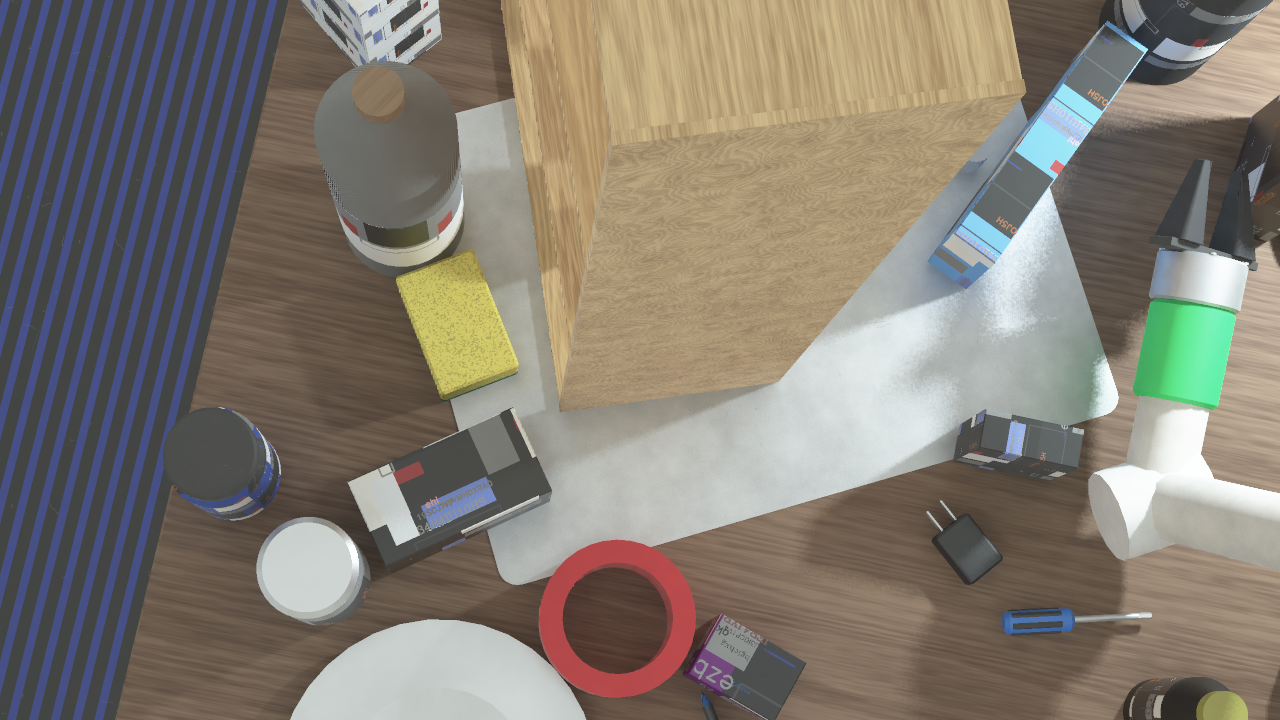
Question: depth from camera for the sponge at pixel (457, 325)
Use m. Roughly is fine.
Answer: Roughly 1.4 m.

Question: From the camera, how far is the box at pixel (451, 490)? Use m. Roughly is fine.
Answer: About 1.4 m from the camera.

Question: When you look at this picture and think about how far things are from the camera, which would you say is nearer, pixel (1197, 387) or pixel (85, 342)?
Answer: That's pixel (1197, 387).

Question: Determine the distance from pixel (1197, 387) to pixel (638, 412). Use m. Roughly is fine.
Answer: My estimate is 0.4 m.

Question: Next, the distance between pixel (978, 447) and the box at pixel (451, 490). Use m. Roughly is fine.
Answer: Around 0.4 m, point to point.

